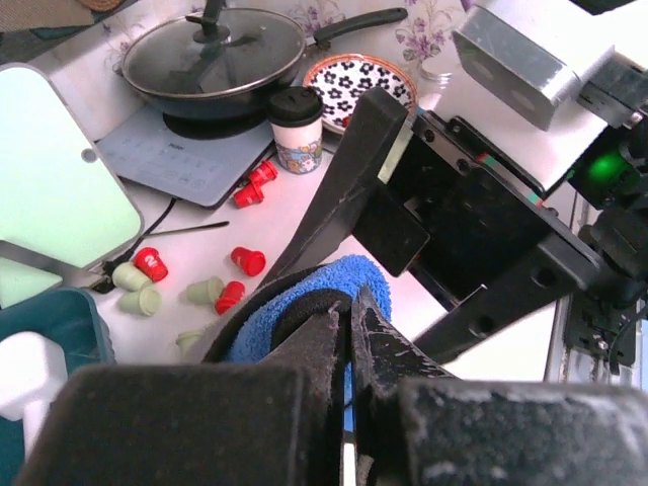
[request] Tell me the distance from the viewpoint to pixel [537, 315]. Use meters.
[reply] 0.483
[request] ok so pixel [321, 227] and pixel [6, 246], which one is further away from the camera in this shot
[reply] pixel [6, 246]
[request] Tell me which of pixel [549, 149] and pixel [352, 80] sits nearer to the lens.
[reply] pixel [549, 149]
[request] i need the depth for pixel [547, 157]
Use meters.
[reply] 0.150
